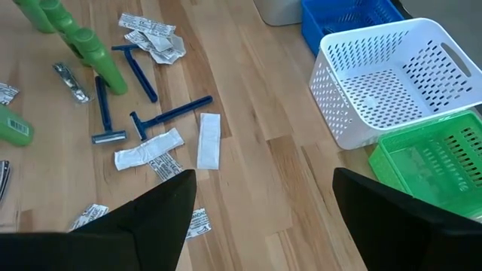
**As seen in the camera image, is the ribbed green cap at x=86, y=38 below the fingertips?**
No.

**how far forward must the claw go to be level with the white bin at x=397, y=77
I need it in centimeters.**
That'd be 32.1 cm.

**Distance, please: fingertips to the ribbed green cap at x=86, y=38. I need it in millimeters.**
Close to 286 mm.

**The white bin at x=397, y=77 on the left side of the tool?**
no

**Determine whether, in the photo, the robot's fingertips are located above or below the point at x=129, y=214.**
The robot's fingertips appear above the point at x=129, y=214 in the photo.

